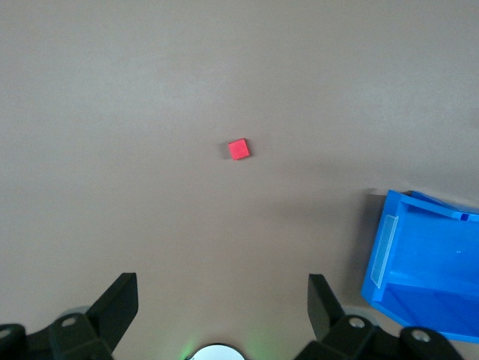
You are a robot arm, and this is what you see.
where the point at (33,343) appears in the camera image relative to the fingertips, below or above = below
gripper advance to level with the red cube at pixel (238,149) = 17.0 inches
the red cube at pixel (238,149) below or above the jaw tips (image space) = above
